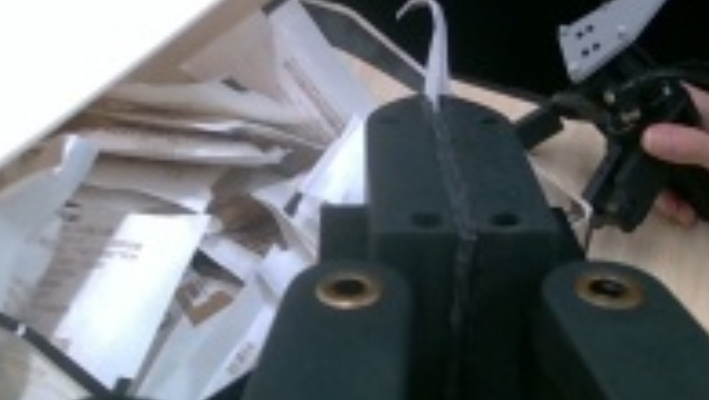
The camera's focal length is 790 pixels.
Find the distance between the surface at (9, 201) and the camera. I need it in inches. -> 6.3 inches.
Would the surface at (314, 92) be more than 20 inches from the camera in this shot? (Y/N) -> N.
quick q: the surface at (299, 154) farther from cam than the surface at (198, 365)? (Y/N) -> Y.
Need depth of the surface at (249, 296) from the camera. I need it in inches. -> 7.3 inches.
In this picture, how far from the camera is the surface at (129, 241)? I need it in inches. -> 7.0 inches.
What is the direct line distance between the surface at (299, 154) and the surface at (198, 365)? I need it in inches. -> 3.2 inches.
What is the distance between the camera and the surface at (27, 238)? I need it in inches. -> 6.6 inches.
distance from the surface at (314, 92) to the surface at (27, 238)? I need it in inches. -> 3.7 inches.
